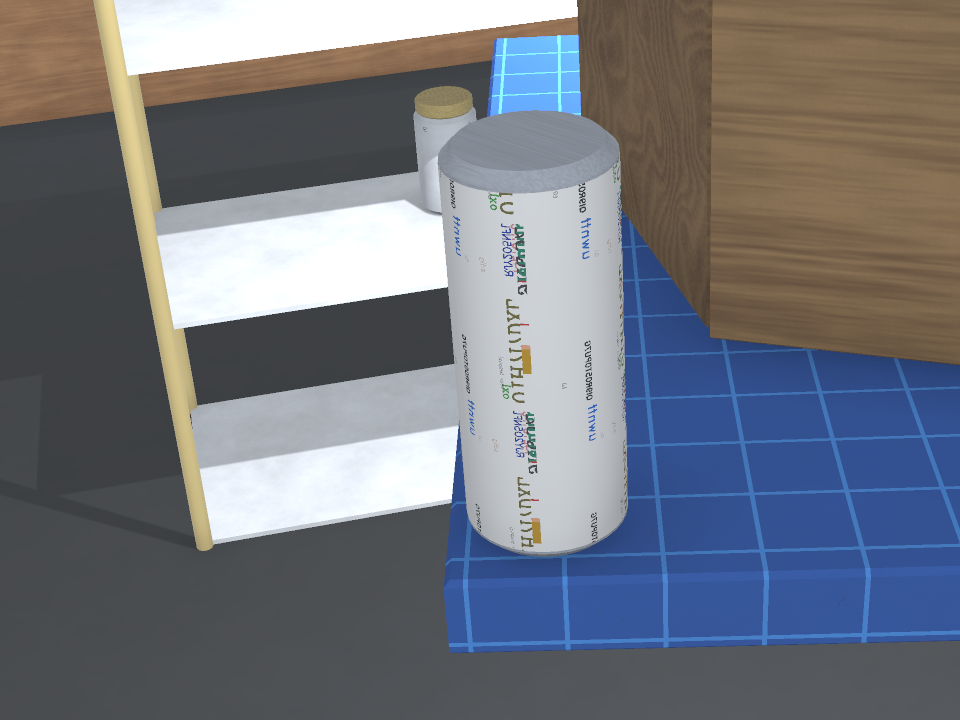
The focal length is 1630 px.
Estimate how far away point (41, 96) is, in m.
2.879
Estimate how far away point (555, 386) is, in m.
0.483
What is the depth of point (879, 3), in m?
0.542
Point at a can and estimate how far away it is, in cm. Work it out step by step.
Pixel: (537, 327)
Opposite edges: (526, 111), (546, 556)
Apparent size = sqrt((546 - 526)**2 + (556 - 111)**2) = 445 px
Actual size ~ 13.9 cm
Distance from the camera = focal length * actual size / apparent size = 1630 * 13.9 / 445 = 50.9 cm
